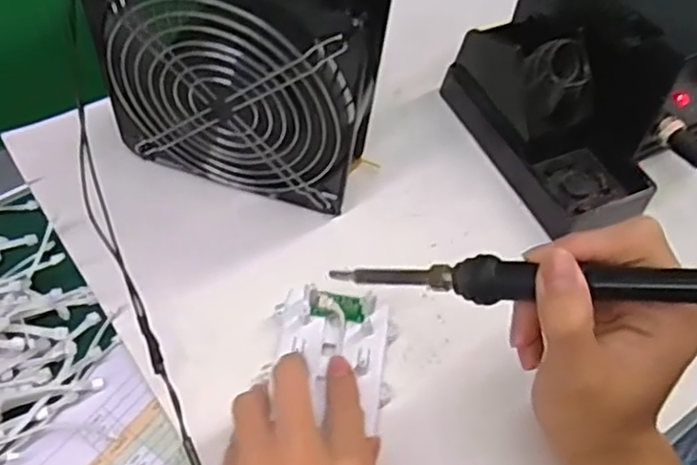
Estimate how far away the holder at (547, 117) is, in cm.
43.6
